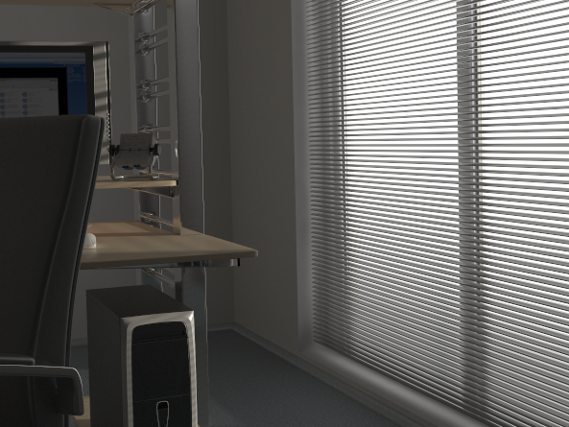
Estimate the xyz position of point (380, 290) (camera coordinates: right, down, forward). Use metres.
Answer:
(0.36, 0.29, 3.24)

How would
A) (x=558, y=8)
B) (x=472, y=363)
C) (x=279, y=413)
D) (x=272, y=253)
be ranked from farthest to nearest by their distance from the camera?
(x=272, y=253) > (x=279, y=413) > (x=472, y=363) > (x=558, y=8)

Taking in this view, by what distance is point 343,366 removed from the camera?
141 inches

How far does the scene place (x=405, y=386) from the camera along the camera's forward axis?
3.28 meters

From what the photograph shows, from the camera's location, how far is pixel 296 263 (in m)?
3.78

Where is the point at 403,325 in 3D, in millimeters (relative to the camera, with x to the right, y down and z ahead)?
(429, 406, 3146)

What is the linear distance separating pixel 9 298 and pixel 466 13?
6.74 ft

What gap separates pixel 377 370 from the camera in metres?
3.30

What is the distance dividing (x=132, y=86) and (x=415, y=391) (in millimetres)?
1518

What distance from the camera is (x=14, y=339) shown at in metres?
1.17

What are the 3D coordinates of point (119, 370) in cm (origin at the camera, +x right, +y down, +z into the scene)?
(-42, 40, 217)

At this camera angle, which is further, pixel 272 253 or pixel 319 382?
pixel 272 253

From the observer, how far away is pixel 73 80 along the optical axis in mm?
2498

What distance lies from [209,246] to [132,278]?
7.29ft

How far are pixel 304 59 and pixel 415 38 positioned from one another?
2.28 feet

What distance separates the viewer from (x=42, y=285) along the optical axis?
1.17 m

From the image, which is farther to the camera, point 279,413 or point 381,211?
point 381,211

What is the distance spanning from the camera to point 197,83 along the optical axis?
2.41 metres

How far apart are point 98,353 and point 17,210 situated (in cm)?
125

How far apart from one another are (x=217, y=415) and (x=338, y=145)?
1.18 m

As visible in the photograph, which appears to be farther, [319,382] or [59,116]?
[319,382]

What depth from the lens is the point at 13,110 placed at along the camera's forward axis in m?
2.45

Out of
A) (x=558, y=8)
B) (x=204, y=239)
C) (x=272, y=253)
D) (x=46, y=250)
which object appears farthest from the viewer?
(x=272, y=253)
